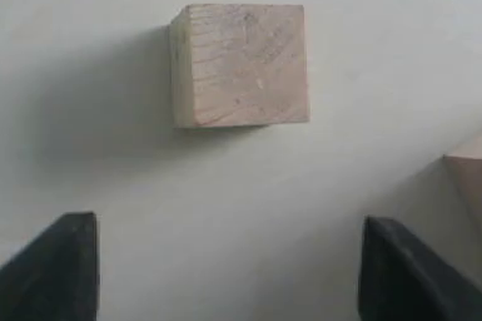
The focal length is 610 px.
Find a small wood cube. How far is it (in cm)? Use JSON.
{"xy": [239, 74], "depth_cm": 18.9}
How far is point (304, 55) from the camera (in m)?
0.20
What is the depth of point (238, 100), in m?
0.19
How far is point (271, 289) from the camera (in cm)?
23.0
